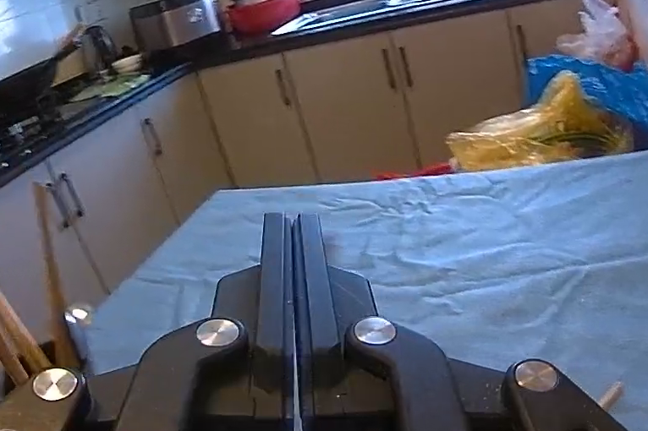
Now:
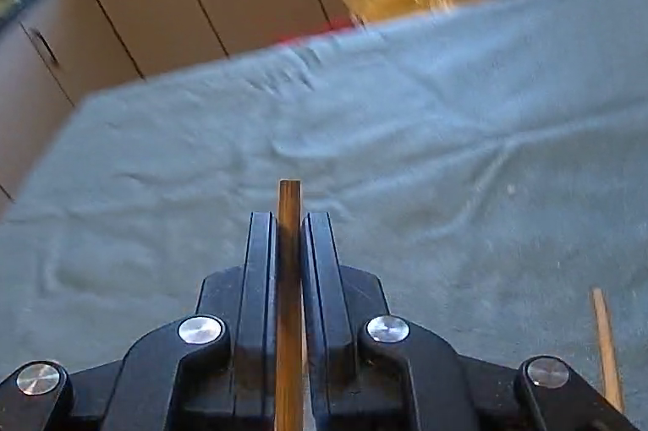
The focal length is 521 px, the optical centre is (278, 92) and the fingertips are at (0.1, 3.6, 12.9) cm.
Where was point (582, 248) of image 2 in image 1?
[630, 342]
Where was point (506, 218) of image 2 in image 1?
[576, 319]
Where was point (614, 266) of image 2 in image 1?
out of view
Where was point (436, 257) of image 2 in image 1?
[523, 341]
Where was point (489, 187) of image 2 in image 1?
[565, 297]
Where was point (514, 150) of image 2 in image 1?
[586, 274]
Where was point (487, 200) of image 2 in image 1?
[564, 306]
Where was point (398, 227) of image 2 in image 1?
[495, 320]
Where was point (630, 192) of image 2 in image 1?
out of view
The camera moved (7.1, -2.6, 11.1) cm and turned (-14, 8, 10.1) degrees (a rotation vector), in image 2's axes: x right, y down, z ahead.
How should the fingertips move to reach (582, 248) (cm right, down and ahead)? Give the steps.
Match in image 1: (630, 342)
Lens distortion: too large to triangulate
Depth by eye ≈ 25.3 cm
Right of the camera ≈ 17.5 cm
Down from the camera ≈ 8.9 cm
Offset = (right, down, depth) − fingertips = (17.5, 8.9, 25.3) − (0.1, 3.6, 12.9) = (17.4, 5.3, 12.4) cm
Is that point where the fingertips would close? no
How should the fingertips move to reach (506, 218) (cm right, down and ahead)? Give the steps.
Match in image 1: (576, 319)
Lens distortion: too large to triangulate
Depth by eye ≈ 29.5 cm
Right of the camera ≈ 14.1 cm
Down from the camera ≈ 7.8 cm
Offset = (right, down, depth) − fingertips = (14.1, 7.8, 29.5) − (0.1, 3.6, 12.9) = (14.0, 4.2, 16.6) cm
Is that point where the fingertips would close? no
